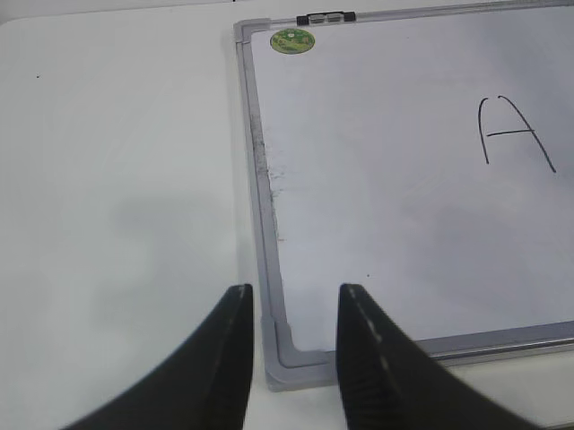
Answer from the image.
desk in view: Yep
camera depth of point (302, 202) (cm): 37.9
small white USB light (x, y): Small white USB light not found
